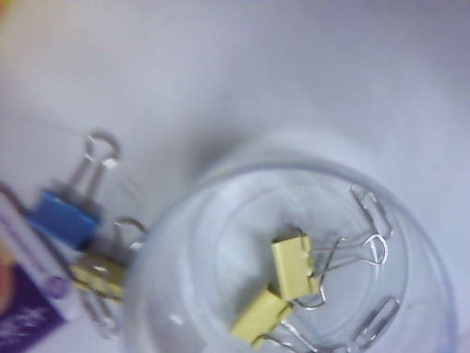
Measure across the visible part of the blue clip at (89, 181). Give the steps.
Actual size ≈ 4.8 cm
Edges: (52, 237), (115, 143)
Apparent size = √((115 − 52)² + (237 − 143)²) = 113 px
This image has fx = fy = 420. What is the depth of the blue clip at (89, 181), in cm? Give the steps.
Distance from the camera = focal length × actual size / apparent size = 420 × 4.8 / 113 = 17.8 cm
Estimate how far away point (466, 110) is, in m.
0.169
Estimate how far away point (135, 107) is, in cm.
17.5
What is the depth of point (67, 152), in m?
0.180
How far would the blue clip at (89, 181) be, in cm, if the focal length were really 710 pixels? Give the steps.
Distance from the camera = focal length × actual size / apparent size = 710 × 4.8 / 113 = 30.2 cm
